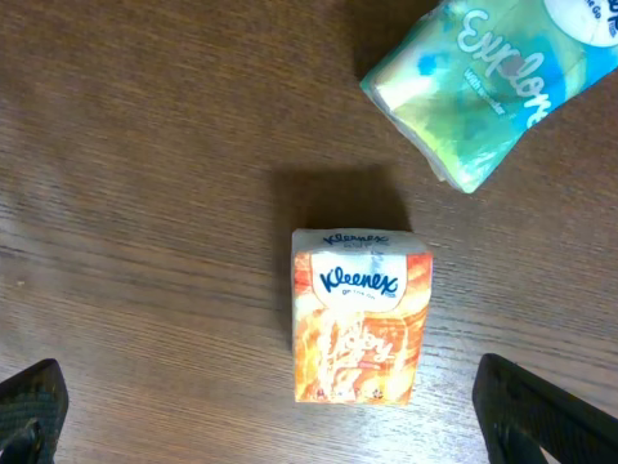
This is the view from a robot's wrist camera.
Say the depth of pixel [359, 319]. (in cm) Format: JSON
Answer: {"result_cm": 16.3}
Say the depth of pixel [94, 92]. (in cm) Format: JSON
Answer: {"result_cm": 15.5}
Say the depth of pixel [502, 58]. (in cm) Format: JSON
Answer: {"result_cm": 13.2}
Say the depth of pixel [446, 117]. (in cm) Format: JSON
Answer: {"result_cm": 13.8}
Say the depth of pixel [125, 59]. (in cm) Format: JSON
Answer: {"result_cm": 15.1}
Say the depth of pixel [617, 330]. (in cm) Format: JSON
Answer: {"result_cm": 21.0}
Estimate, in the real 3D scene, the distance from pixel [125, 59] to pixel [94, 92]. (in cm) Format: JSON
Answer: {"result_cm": 1.8}
